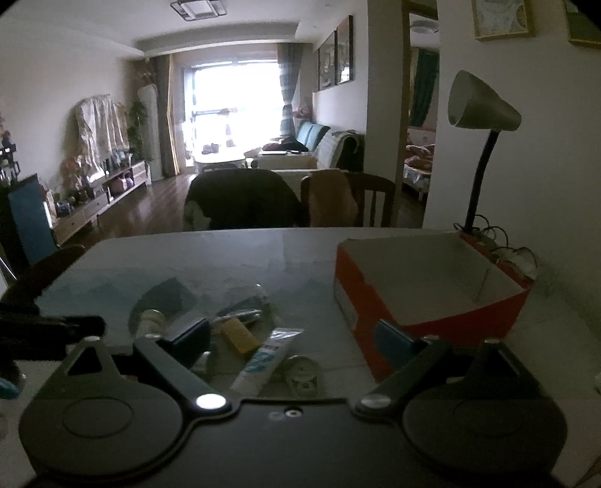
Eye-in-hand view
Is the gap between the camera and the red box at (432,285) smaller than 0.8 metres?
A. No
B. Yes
B.
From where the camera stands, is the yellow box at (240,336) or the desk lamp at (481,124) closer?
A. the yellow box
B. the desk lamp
A.
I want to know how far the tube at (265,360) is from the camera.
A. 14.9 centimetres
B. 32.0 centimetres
B.
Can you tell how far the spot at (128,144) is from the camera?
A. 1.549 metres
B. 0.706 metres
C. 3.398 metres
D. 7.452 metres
C.
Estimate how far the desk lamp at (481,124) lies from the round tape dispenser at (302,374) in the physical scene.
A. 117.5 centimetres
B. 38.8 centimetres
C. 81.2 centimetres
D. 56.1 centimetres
D.
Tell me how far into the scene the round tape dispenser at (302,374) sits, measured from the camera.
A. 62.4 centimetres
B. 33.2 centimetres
B.
